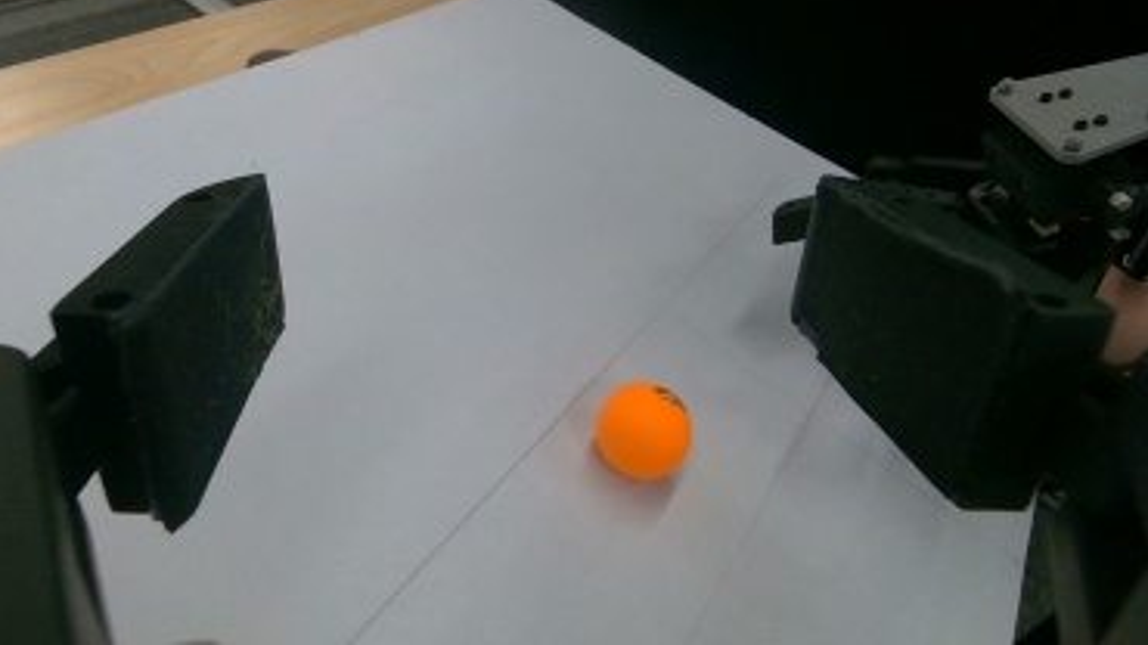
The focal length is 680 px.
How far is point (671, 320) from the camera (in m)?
0.369
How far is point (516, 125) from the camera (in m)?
0.469
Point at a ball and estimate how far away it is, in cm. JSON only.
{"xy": [643, 429], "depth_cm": 27.1}
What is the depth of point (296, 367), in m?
0.296
